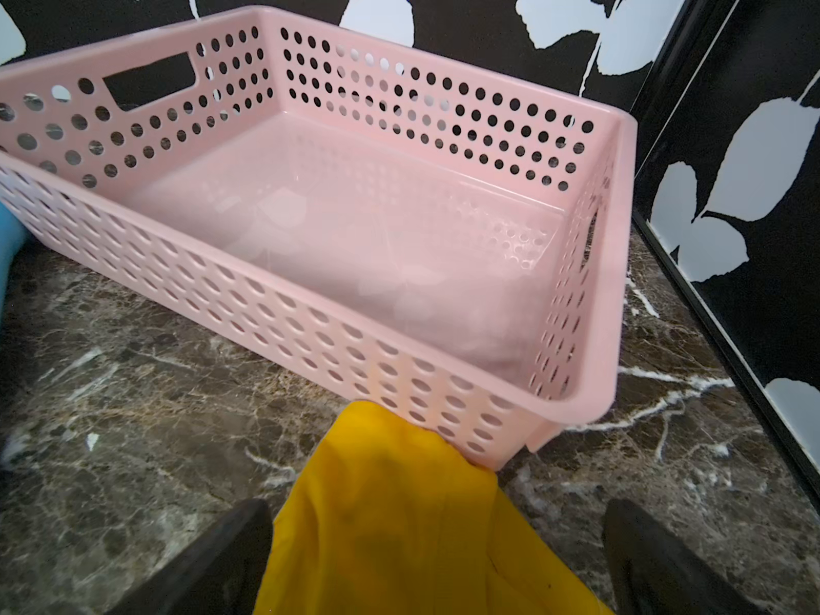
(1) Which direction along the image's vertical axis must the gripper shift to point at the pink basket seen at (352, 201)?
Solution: Up
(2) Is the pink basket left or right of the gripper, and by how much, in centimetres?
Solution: 6.6 centimetres left
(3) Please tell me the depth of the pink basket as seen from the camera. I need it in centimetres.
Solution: Approx. 27.7 centimetres
